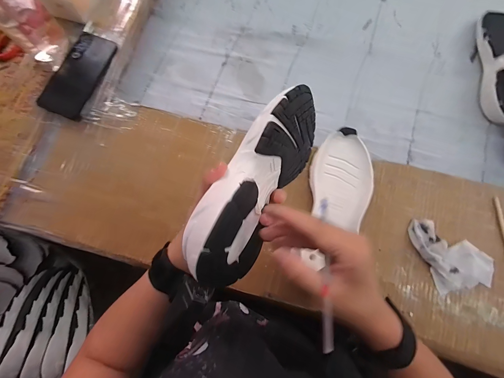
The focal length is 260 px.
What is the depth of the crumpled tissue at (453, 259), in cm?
39.0
